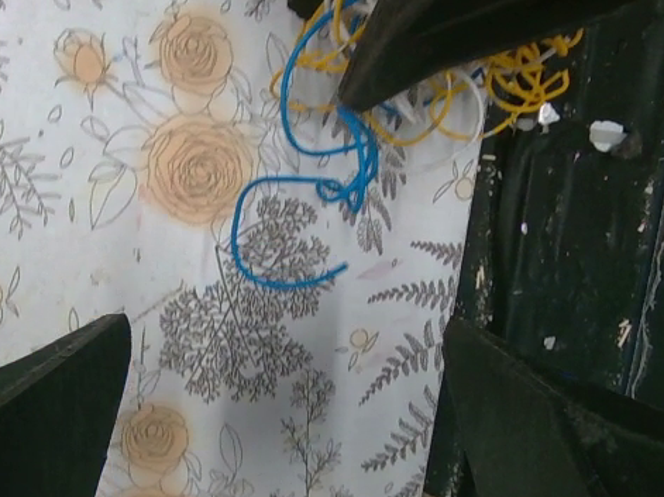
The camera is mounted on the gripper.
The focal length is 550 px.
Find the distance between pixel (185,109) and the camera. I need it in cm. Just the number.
19.9
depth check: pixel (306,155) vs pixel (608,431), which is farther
pixel (306,155)
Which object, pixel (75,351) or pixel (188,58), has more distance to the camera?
pixel (188,58)
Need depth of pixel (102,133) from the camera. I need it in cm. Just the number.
19.4
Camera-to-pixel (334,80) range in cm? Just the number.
21.0
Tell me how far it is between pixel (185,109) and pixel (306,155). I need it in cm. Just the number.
4.8
